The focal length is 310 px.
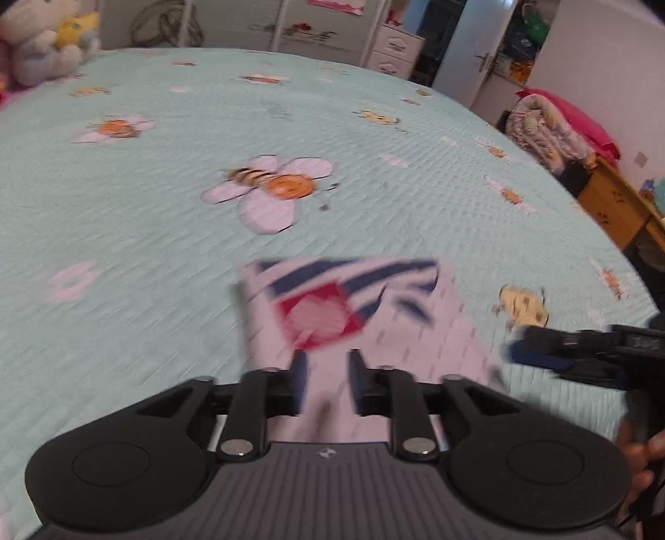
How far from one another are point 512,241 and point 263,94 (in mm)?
594

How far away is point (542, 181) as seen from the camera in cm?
82.3

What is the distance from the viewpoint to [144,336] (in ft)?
0.61

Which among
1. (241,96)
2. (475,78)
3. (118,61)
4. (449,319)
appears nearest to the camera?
(449,319)

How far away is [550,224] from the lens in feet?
1.85

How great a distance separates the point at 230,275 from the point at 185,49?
125.2cm

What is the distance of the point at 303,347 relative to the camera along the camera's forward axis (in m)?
0.19

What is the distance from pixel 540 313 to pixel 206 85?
790 millimetres

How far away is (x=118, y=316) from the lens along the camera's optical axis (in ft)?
0.62

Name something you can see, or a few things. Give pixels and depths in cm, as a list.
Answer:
- folded shirt (358, 316): 21.7 cm
- bedspread (166, 216): 26.9 cm

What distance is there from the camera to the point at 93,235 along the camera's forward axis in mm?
228

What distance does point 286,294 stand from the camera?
0.708 ft

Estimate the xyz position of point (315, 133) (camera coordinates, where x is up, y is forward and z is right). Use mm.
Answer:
(256, 490, -20)

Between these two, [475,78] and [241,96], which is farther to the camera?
[475,78]

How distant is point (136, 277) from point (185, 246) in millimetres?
55

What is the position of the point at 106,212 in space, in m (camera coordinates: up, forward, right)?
(0.071, 0.250, -0.224)

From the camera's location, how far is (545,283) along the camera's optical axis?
1.241ft

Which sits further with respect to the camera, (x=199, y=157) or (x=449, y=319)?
(x=199, y=157)
